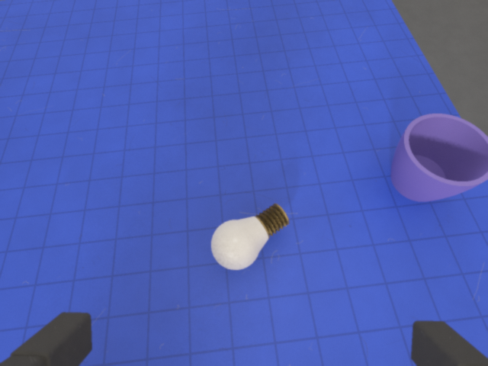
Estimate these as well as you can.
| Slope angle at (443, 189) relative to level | 84° |
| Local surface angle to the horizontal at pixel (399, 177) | 77° |
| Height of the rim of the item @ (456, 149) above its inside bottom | 4 cm |
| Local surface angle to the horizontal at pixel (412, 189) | 76° |
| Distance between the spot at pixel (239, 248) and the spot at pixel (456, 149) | 16 cm |
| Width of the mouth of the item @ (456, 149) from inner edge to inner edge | 5 cm |
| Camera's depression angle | 62° |
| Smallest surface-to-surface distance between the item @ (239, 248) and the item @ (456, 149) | 8 cm |
